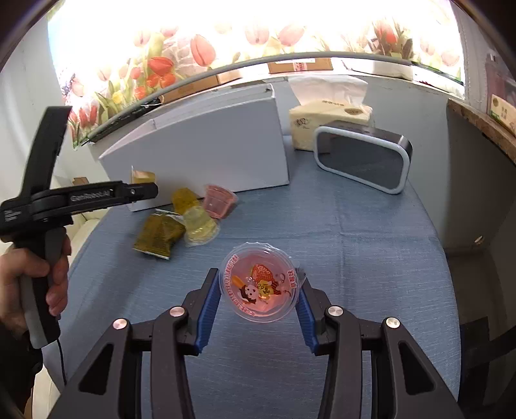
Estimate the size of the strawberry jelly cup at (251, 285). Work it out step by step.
Actual size: about 4.2 cm
Edges: (225, 298), (294, 266)
Apparent size = sqrt((294 - 225)^2 + (298 - 266)^2) = 76 px
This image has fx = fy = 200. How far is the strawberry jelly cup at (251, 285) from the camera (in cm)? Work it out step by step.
Depth = focal length * actual size / apparent size = 200 * 4.2 / 76 = 11.1 cm
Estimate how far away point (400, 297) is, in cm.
12.7
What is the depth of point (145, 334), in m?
0.065
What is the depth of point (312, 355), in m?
0.119
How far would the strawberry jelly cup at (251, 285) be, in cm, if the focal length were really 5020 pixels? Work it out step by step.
Depth = focal length * actual size / apparent size = 5020 * 4.2 / 76 = 277.4 cm
